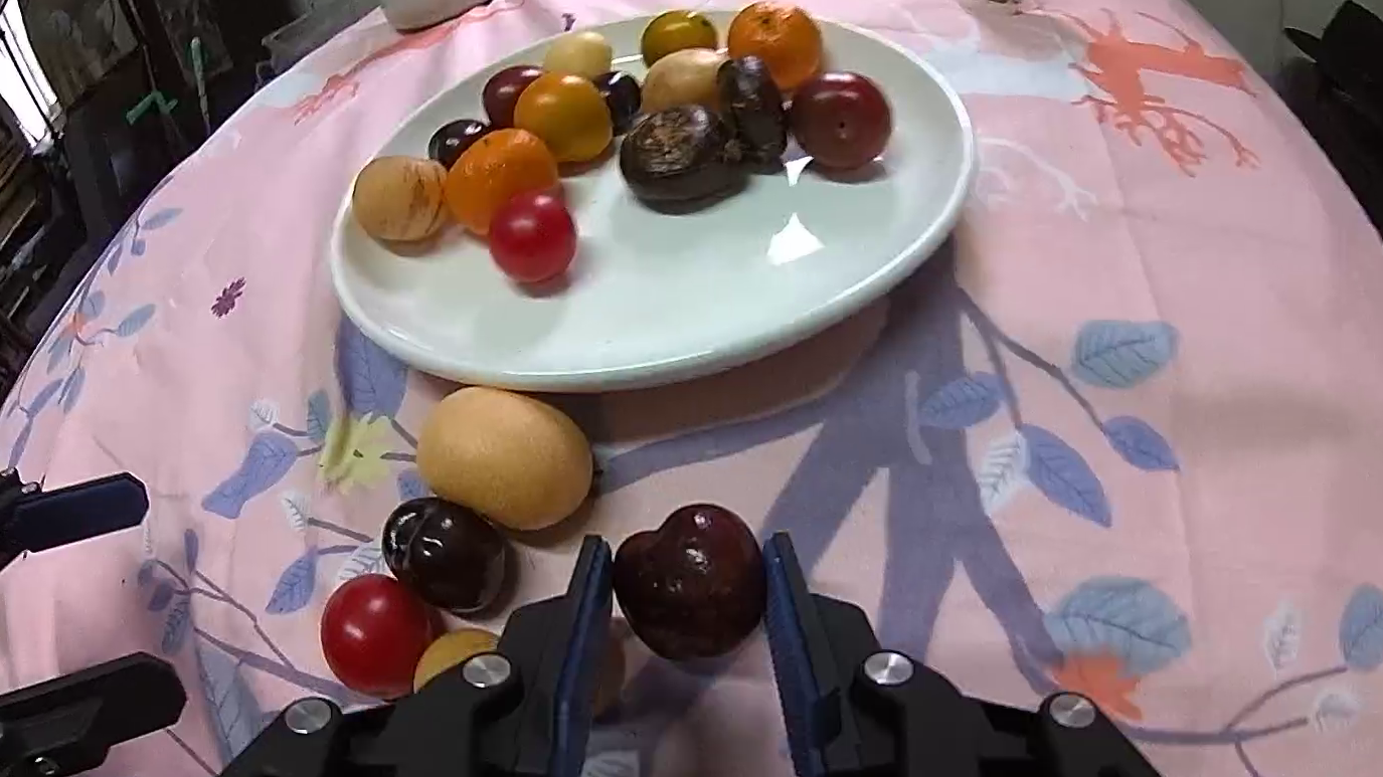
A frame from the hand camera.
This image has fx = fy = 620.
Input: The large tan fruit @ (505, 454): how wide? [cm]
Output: 3.0cm
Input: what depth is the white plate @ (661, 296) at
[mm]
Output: 202mm
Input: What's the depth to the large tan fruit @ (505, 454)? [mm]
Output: 139mm
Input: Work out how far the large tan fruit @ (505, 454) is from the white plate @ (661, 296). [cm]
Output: 8.5cm
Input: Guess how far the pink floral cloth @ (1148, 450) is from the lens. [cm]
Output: 14.3cm
